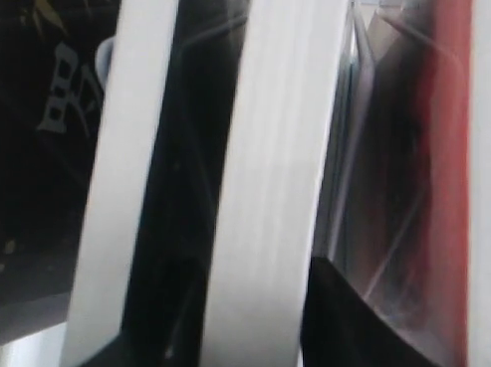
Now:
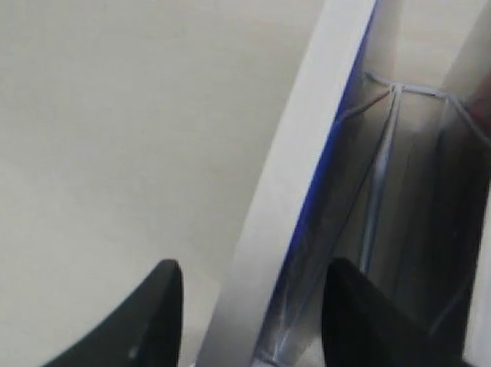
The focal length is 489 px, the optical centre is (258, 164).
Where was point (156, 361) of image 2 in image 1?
on the gripper
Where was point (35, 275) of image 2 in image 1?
out of view
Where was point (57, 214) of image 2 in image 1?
out of view
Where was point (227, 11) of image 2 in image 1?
out of view
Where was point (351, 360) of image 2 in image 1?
on the gripper
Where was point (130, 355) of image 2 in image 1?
on the gripper
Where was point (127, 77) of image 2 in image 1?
out of view
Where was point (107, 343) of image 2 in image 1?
on the gripper
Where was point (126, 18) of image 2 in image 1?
out of view
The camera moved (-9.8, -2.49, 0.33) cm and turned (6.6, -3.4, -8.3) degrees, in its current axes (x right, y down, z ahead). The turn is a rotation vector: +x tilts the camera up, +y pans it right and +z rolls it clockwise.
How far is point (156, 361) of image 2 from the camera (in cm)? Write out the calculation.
In image 1: it moves with the camera, so can't triangulate
Estimated depth ≈ 9.0 cm
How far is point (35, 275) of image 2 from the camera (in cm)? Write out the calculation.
In image 1: out of view, so can't triangulate
Estimated depth ≈ 33.9 cm
